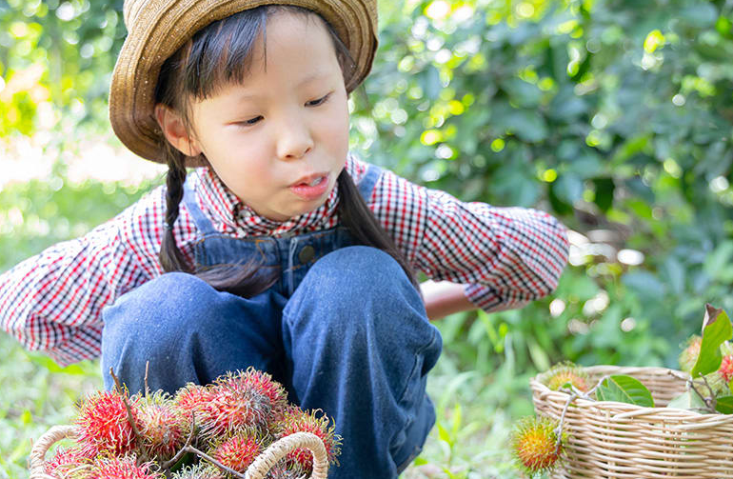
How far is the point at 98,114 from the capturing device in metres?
3.13

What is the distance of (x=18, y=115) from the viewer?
15.1 feet

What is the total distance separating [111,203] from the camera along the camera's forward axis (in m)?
3.95

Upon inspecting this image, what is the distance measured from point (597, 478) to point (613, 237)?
5.35 feet

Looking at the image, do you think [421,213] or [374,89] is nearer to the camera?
[421,213]

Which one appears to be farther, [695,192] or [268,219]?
[695,192]

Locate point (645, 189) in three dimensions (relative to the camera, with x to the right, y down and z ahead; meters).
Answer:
(0.70, -0.12, 2.21)

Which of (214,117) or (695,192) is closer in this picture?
(214,117)

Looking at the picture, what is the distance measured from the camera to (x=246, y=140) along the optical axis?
46.3 inches

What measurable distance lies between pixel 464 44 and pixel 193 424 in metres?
1.51

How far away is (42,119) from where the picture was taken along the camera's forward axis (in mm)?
5344

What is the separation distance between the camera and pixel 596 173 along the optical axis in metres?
2.20

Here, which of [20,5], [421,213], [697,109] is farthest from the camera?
[20,5]

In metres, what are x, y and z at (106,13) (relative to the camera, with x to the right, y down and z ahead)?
(-0.69, -0.60, 2.41)

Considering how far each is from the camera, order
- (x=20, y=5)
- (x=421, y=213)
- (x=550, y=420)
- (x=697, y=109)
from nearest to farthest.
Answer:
(x=550, y=420) → (x=421, y=213) → (x=697, y=109) → (x=20, y=5)

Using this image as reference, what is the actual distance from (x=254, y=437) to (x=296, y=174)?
38cm

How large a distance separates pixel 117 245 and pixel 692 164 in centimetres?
145

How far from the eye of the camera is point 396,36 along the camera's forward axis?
222 centimetres

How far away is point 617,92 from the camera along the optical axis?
7.26 ft

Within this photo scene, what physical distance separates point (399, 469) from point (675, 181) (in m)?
1.31

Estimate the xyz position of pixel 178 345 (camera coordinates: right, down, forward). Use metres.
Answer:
(-0.24, 0.14, 1.17)

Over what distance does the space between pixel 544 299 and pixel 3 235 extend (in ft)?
6.93

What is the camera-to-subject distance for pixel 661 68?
217 cm
